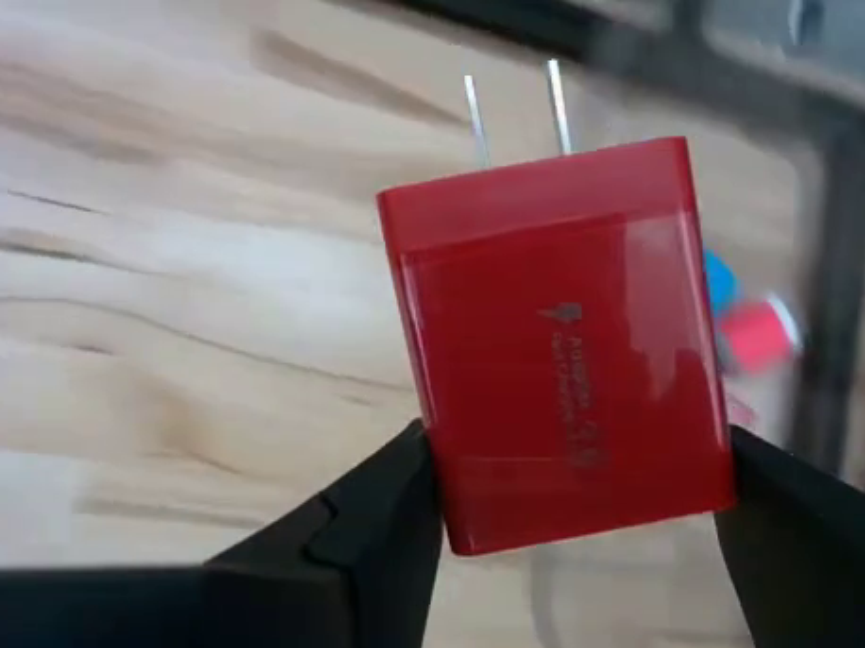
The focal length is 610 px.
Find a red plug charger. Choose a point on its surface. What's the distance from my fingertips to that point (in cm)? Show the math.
Where the fingertips would meet: at (583, 449), depth ~ 10.9 cm
Red plug charger: at (550, 331), depth ~ 8.6 cm
Ahead = object depth - fingertip depth = 8.6 - 10.9 = -2.3 cm
Right of the fingertips ~ -0.7 cm
Down from the fingertips ~ -2.0 cm
Total distance = sqrt(ahead**2 + right**2 + down**2) = sqrt((-2.3)**2 + (-0.7)**2 + (-2.0)**2) = 3.1 cm
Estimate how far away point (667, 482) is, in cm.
8.8
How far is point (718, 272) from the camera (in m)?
0.273
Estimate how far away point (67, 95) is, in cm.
25.1
